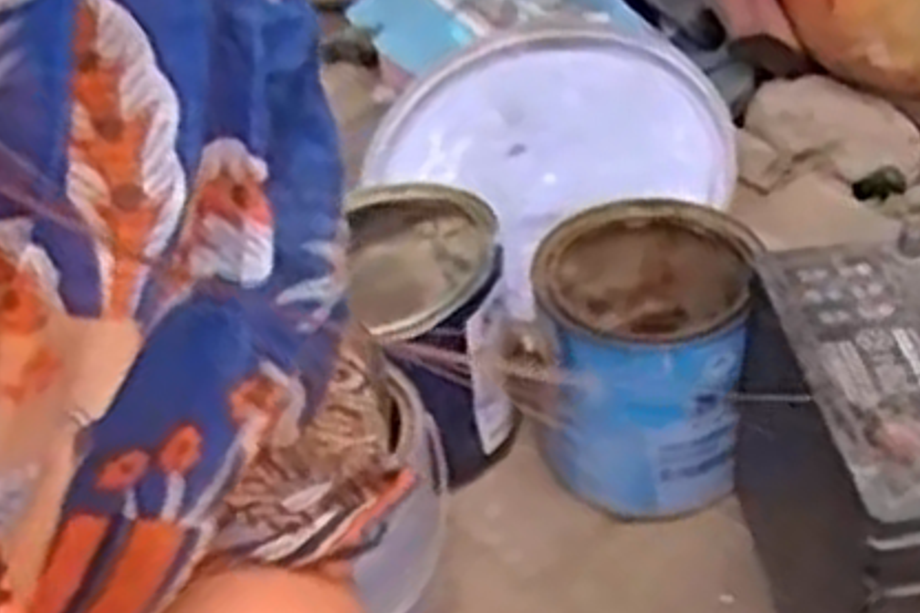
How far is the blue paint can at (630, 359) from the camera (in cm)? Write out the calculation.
Opposite edges: (643, 199), (643, 518)
True span ~ 22.0 cm
Span in pixels = 518 - 199 = 319 px
Focal length ~ 1500 px
Depth = focal length * true span / span in pixels = 1500 * 22.0 / 319 = 103.4 cm
